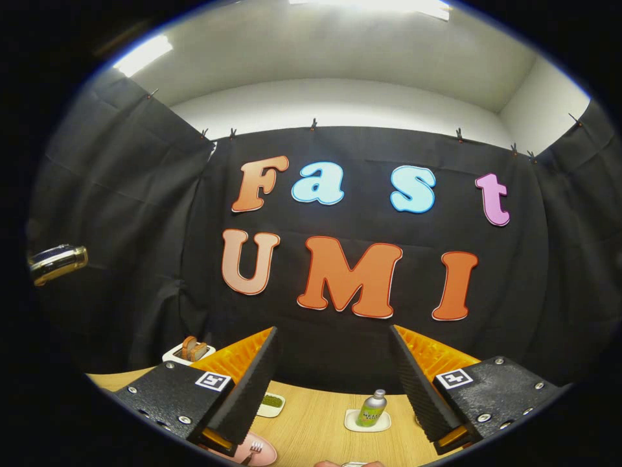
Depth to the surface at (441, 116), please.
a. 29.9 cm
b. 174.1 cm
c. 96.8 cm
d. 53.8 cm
c.
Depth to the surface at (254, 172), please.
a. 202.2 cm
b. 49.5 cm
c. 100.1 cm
c.
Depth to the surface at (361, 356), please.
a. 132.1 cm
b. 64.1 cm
b.
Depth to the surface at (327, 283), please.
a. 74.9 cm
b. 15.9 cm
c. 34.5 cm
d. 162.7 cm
a.
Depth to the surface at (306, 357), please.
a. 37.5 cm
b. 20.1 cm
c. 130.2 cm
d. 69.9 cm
d.
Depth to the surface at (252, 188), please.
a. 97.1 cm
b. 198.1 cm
a.
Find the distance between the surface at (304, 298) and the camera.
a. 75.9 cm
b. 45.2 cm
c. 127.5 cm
a.
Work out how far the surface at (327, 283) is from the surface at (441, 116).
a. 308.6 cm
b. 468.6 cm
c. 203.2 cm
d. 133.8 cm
d.
